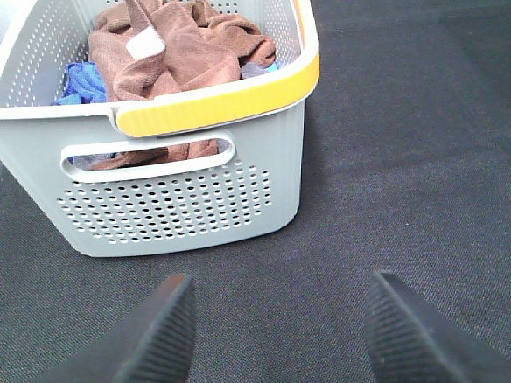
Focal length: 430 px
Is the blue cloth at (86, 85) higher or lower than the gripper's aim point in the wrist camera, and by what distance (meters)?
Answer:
up by 0.011 metres
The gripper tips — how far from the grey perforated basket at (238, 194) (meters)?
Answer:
0.249 metres
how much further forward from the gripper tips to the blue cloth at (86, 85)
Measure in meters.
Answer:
0.387 metres
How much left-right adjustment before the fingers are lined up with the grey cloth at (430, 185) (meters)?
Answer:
right by 0.168 metres
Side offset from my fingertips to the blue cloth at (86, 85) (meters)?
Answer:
left by 0.204 metres
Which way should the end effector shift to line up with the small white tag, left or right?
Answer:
left
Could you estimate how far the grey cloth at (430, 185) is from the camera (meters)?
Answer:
0.464 metres
